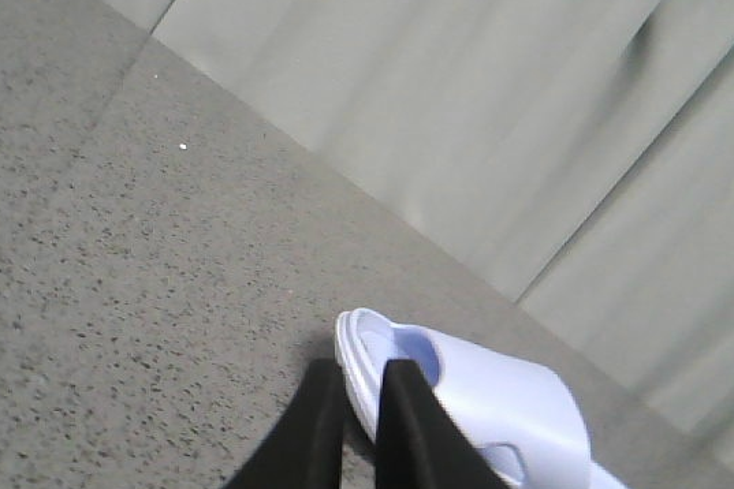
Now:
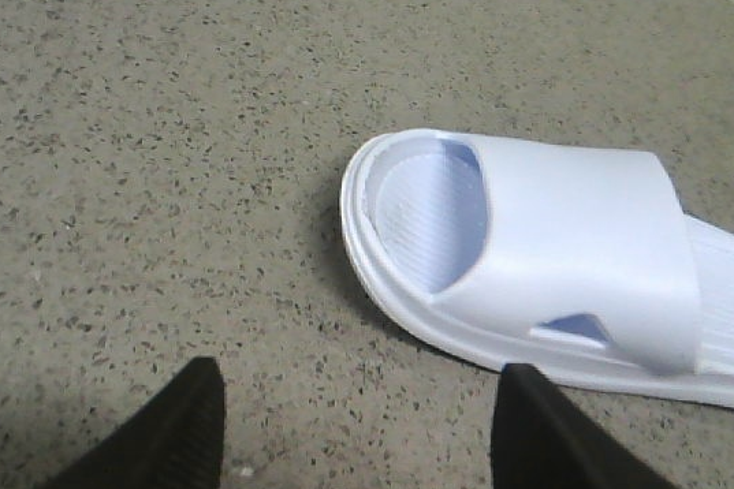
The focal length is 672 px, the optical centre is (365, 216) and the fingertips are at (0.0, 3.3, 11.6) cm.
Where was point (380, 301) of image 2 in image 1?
[363, 406]
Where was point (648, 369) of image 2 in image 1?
out of view
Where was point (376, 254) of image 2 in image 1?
[365, 366]
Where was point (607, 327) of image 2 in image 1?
[524, 459]
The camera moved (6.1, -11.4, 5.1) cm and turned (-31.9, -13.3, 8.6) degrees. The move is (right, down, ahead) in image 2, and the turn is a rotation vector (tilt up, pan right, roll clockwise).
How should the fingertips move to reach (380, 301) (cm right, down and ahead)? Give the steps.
Same point in image 1: (363, 406)
Lens distortion: small
Corrected for the turn = (363, 406) rotated by (31.9, 13.3, -8.6) degrees = (526, 7)
Parallax in y = 7 - 301 = -294 px
Pixels from centre = 7 - 216 = -209 px
Depth = (focal length × move down - pixels from centre × move ahead) / parallax = (672 × (-11.4) - (-209) × 5.1) / (-294) = (-7660.8 - (-1065.9)) / (-294) = -6594.9 / (-294) = 22.4 cm
Right of the camera = (x - centre x) × depth / focal length = (380 - 365) × 22.4 / 672 = 0.5 cm
Down from the camera = (y - centre y) × depth / focal length = (301 - 216) × 22.4 / 672 = 2.8 cm
Offset = (right, down, depth) - fingertips = (0.5, 2.8, 22.4) - (0.0, 3.3, 11.6) = (0.5, -0.5, 10.8) cm
Between the fingers? no
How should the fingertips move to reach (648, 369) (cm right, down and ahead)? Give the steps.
Same point in image 1: out of view, so can't triangulate
Depth by eye ≈ 25.2 cm
Right of the camera = (x - centre x) × depth / focal length = (648 - 365) × 25.2 / 672 = 10.6 cm
Down from the camera = (y - centre y) × depth / focal length = (369 - 216) × 25.2 / 672 = 5.7 cm
Offset = (right, down, depth) - fingertips = (10.6, 5.7, 25.2) - (0.0, 3.3, 11.6) = (10.6, 2.4, 13.6) cm
Between the fingers? no
